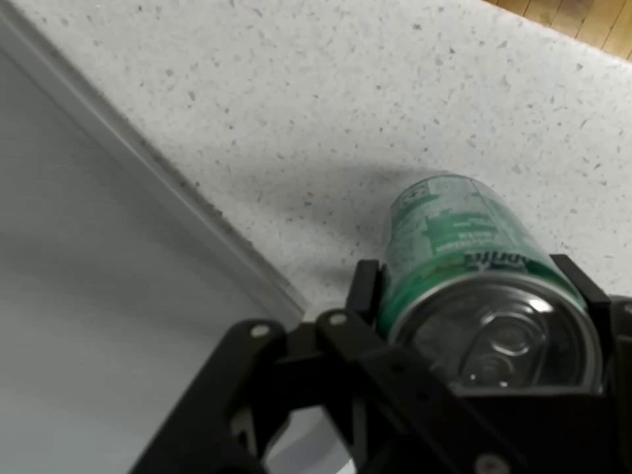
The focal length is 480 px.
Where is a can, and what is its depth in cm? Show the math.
Pixel: (484, 305)
Opposite edges: (384, 281), (570, 282)
Span in the image = sqrt((570 - 384)^2 + (282 - 281)^2) = 186 px
True span: about 5.1 cm
Distance = focal length * true span / span in the image = 480 * 5.1 / 186 = 13.2 cm
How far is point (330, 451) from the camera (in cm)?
24.1
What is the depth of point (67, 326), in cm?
23.9
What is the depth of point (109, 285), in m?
0.23
